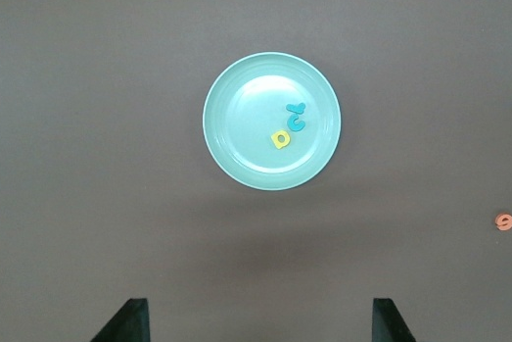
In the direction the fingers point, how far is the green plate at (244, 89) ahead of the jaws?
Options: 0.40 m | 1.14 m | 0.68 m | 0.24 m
0.40 m
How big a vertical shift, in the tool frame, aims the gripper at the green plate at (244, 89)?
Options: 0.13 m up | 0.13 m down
0.13 m up
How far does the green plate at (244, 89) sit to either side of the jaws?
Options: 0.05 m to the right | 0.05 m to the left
0.05 m to the left
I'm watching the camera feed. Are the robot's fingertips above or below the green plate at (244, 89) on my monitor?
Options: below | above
below
